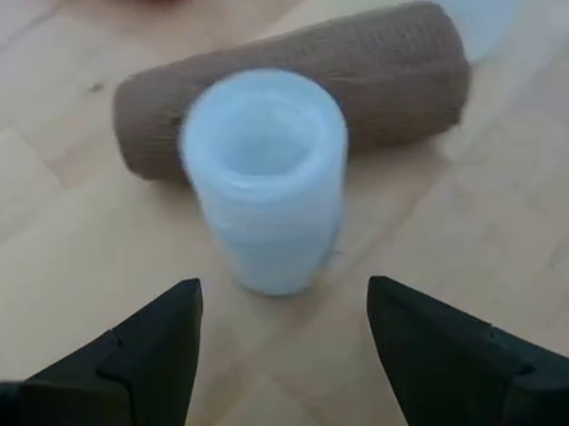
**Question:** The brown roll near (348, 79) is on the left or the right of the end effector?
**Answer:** right

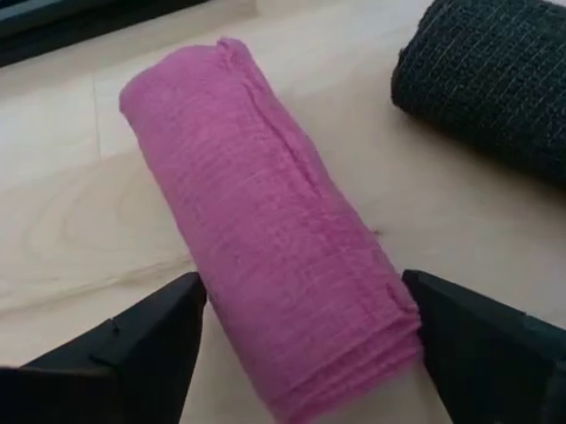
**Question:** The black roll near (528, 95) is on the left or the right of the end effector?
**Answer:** right

